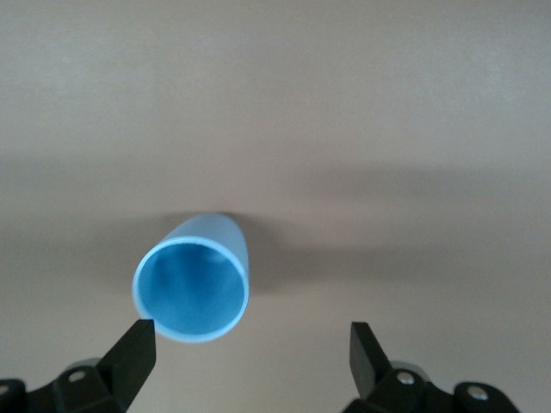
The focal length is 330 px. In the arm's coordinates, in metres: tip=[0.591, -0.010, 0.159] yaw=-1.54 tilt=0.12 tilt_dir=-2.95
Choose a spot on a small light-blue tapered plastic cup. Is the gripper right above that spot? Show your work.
Small light-blue tapered plastic cup: pixel (190, 286)
Spot straight below the gripper: (261, 230)
Error right in the image ≈ -0.063 m
Error up in the image ≈ -0.039 m
Image right, in the arm's axes = (cos(yaw), sin(yaw)) = (cos(-1.54), sin(-1.54)) = (0.031, -1.000)
Image up, in the arm's axes = (-sin(yaw), cos(yaw)) = (1.000, 0.031)
Move = error right × image right + error up × image up = -0.063 × (0.031, -1.000) + (-0.039) × (1.000, 0.031) = (-0.041, 0.062) m
New position = tip + move = (0.591, -0.010) + (-0.041, 0.062) = (0.550, 0.052) m
Length of the move = √((-0.041)² + 0.062²) = 0.074 m
Lined up (within 0.02 m)? 0.074 ≥ 0.02, so no
